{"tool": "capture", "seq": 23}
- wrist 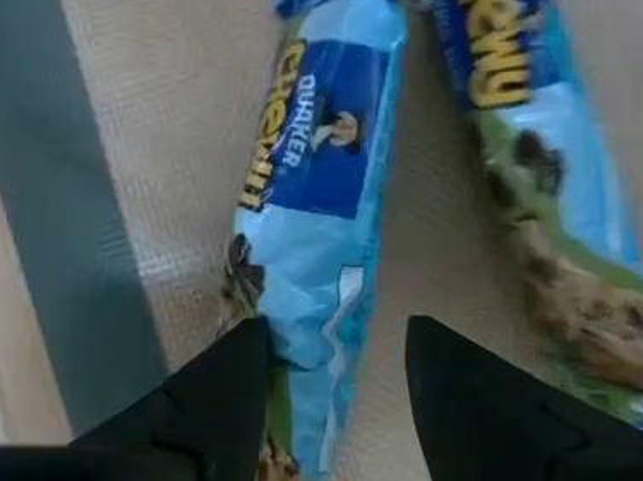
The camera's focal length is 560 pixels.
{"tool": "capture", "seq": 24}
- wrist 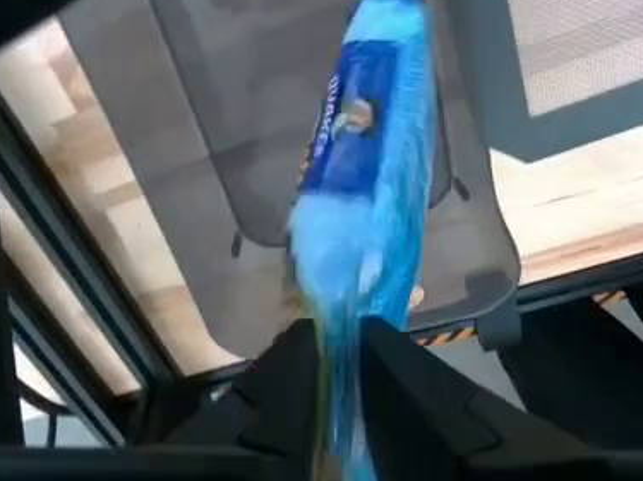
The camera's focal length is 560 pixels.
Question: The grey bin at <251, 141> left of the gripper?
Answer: yes

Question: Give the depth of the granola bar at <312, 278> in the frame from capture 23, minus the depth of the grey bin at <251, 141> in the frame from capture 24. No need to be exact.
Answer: -8 in

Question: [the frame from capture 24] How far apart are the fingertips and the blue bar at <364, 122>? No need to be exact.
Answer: 2 in

